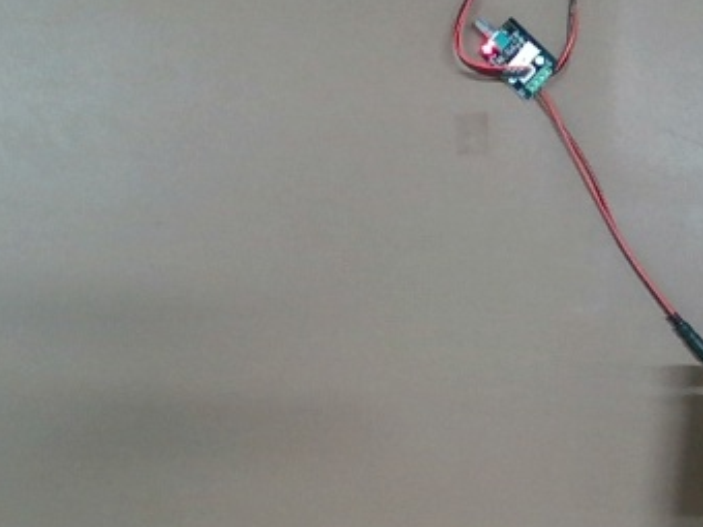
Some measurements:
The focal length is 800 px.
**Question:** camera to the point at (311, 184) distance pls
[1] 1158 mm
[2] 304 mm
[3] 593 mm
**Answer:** [3]

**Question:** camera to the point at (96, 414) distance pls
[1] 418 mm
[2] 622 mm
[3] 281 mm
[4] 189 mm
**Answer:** [2]

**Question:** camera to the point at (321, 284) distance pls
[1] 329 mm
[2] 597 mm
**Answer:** [2]

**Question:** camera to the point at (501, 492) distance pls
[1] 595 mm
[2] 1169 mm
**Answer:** [1]

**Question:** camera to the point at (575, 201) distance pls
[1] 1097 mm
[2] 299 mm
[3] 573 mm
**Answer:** [3]

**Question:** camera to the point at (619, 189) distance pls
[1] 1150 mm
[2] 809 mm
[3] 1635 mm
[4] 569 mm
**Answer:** [4]

